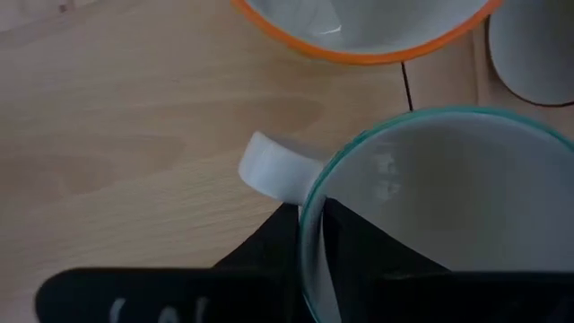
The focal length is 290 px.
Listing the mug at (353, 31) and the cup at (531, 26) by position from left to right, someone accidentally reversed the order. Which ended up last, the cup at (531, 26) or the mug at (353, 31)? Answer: the mug
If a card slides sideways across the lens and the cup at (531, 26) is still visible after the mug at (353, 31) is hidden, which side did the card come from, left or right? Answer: left
